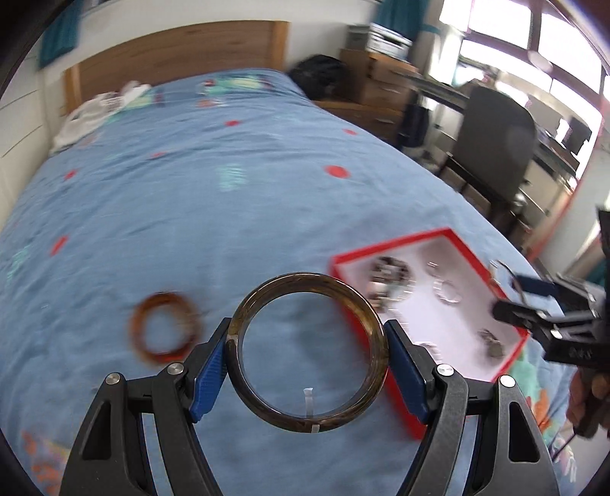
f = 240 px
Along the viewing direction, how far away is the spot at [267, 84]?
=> ~0.941 m
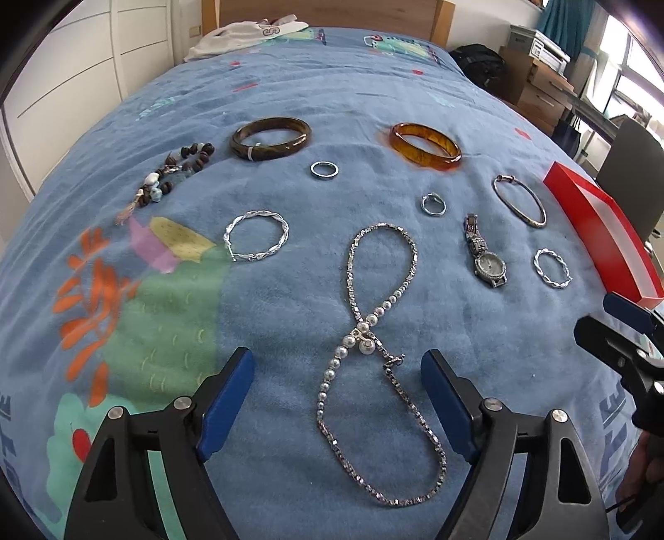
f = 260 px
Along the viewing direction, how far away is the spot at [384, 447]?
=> ~0.096 m
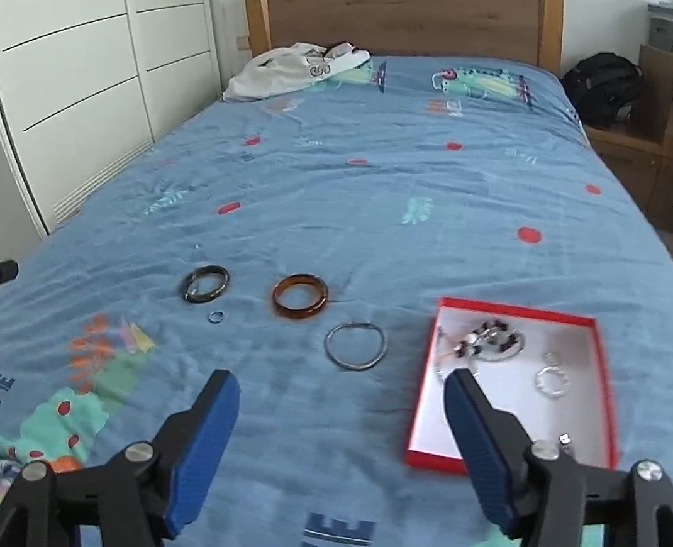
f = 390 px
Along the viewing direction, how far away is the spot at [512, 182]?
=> ~0.740 m
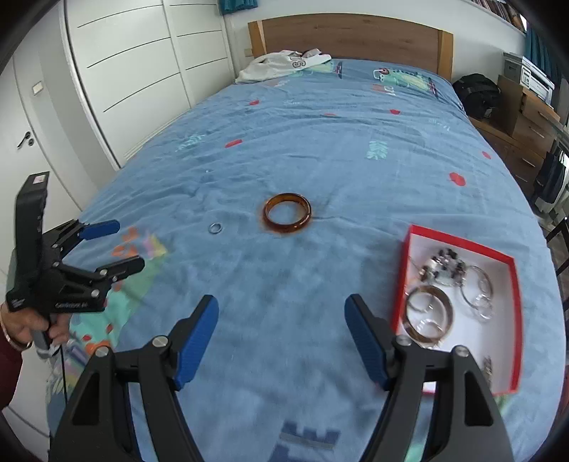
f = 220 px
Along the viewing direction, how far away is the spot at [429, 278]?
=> ~0.236 m
